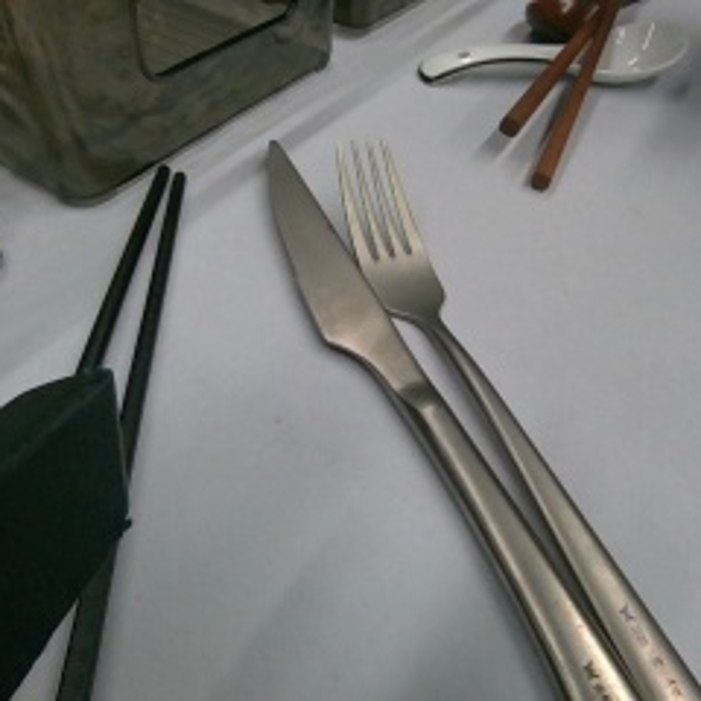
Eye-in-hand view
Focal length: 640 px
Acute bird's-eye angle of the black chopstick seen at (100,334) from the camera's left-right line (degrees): 88
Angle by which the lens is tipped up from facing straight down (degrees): 41
